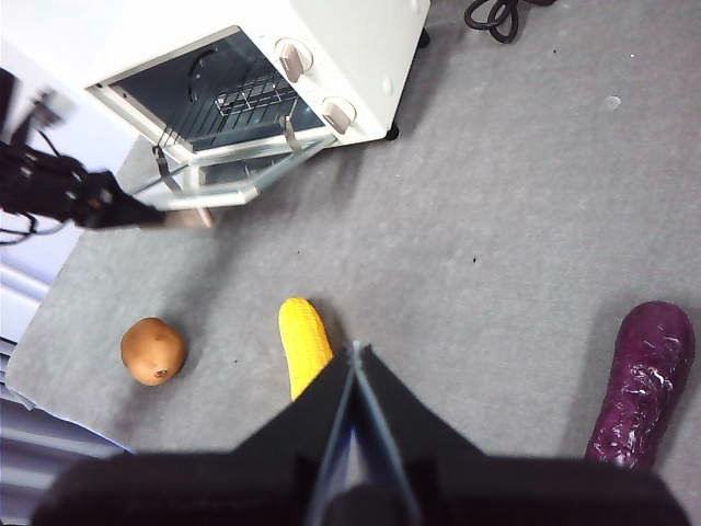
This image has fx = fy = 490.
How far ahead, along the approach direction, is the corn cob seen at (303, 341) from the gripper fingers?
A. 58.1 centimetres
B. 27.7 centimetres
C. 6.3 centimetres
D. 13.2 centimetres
B
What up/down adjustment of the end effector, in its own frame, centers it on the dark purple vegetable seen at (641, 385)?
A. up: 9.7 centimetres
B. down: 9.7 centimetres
B
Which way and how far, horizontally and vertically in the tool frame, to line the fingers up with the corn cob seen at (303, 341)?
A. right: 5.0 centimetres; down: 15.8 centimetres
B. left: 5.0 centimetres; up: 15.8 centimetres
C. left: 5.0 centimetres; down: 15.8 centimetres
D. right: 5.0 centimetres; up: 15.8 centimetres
C
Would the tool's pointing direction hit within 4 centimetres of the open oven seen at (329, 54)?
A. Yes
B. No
B
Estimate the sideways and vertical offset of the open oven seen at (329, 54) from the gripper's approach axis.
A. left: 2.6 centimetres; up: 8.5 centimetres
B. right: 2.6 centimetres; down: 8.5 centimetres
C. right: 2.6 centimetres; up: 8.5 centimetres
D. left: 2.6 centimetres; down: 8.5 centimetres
A
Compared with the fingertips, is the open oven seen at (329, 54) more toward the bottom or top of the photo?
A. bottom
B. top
B
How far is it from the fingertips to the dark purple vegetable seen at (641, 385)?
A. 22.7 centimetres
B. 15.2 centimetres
A
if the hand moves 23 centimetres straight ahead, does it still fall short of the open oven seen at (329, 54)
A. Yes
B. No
A
